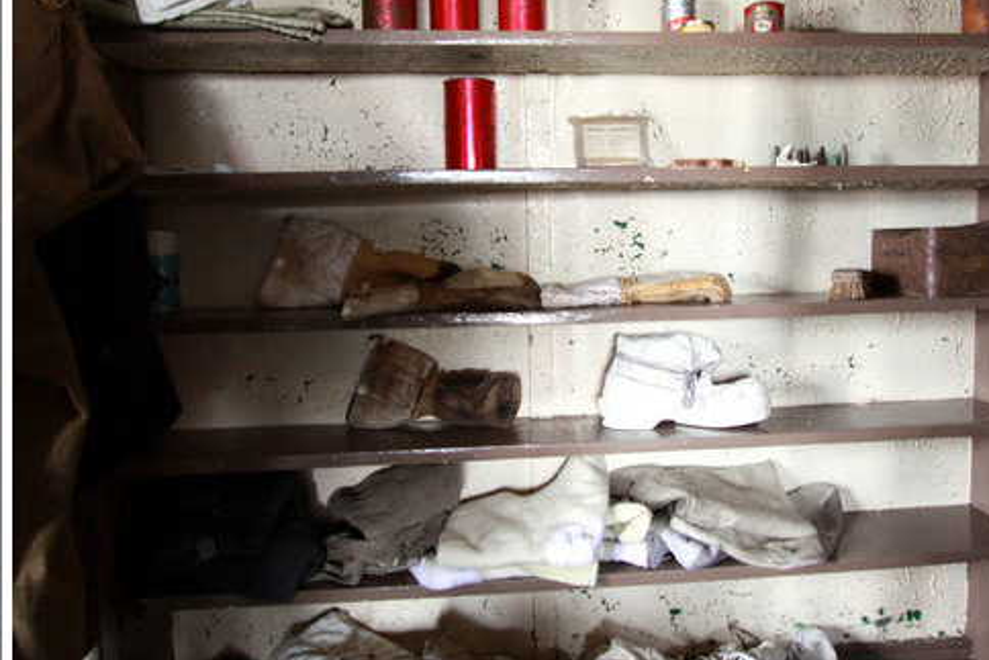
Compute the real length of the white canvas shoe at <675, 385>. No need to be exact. 0.3 m.
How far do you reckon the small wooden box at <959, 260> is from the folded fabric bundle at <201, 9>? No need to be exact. 1.3 m.
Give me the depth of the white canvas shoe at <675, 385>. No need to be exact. 1.5 m.
